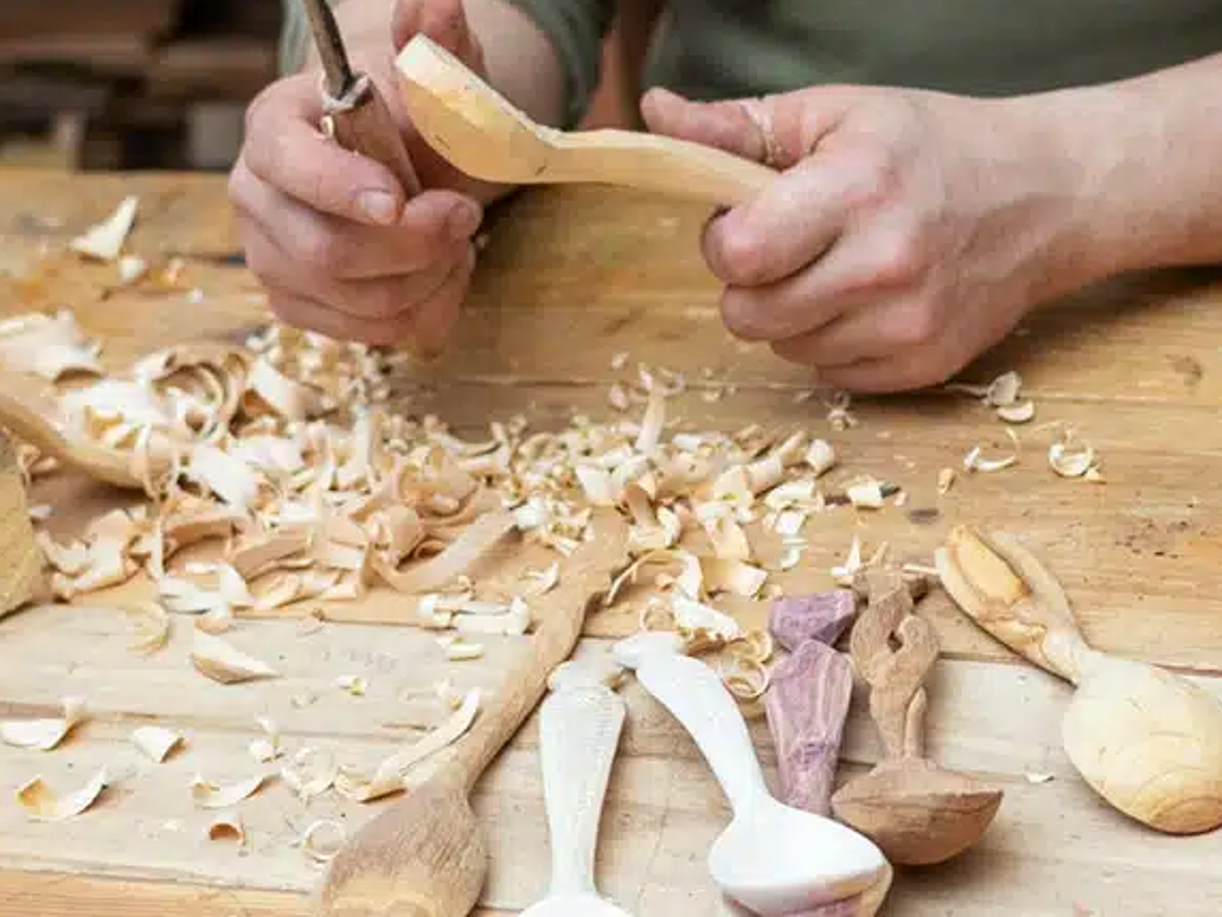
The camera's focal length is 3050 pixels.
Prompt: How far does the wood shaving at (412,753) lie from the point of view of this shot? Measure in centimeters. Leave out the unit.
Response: 88.9

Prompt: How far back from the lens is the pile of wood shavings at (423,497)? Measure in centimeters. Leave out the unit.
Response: 100.3

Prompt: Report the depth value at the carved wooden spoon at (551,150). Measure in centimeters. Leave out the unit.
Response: 93.8

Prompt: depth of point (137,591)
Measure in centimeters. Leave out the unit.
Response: 98.7

